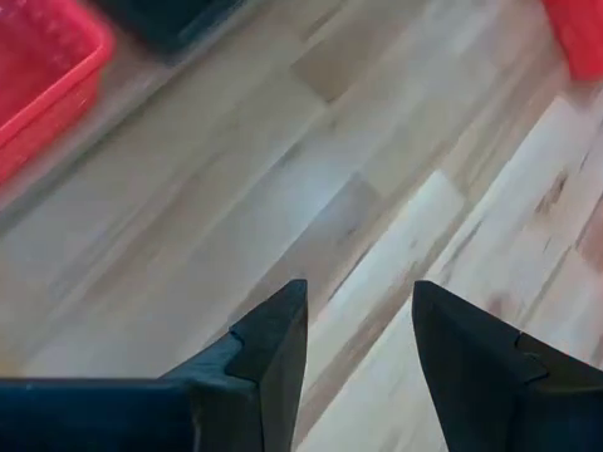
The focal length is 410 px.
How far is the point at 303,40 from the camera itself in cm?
28.8

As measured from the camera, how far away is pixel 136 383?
3.6 centimetres

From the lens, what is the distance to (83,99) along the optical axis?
185 millimetres

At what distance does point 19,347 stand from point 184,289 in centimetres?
8.9

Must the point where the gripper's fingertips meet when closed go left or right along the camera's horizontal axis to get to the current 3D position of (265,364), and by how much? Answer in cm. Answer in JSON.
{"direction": "left", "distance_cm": 2.4}

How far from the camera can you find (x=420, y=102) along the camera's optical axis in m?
0.31

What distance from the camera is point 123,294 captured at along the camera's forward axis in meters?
0.24

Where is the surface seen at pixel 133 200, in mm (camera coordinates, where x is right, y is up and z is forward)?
(-100, 15, 250)

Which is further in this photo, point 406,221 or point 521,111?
point 521,111

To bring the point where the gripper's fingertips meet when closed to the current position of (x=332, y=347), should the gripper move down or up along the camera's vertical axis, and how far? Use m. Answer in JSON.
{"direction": "down", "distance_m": 0.061}

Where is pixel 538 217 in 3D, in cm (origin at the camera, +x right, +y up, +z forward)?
(19.7, 0.7, 32.4)

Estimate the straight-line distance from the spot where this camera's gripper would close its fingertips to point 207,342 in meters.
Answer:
0.17

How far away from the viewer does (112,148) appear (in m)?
0.25

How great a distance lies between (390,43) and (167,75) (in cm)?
17.2

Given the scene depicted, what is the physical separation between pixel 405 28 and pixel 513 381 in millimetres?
312

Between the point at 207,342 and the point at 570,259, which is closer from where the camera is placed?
the point at 207,342

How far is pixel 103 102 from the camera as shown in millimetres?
210

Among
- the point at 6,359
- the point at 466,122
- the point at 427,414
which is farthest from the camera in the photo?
the point at 466,122

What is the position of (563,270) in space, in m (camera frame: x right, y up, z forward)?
(0.221, -0.038, 0.325)

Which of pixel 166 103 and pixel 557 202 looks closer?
pixel 166 103

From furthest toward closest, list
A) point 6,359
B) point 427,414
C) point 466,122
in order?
1. point 466,122
2. point 427,414
3. point 6,359

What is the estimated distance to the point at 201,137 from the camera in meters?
0.26

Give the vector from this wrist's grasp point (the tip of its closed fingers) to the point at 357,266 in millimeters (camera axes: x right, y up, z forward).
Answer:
(21, -8, 172)

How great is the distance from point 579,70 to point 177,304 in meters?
0.38

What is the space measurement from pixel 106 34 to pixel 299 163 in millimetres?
145

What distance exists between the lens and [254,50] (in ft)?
0.92

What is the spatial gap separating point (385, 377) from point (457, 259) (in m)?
0.10
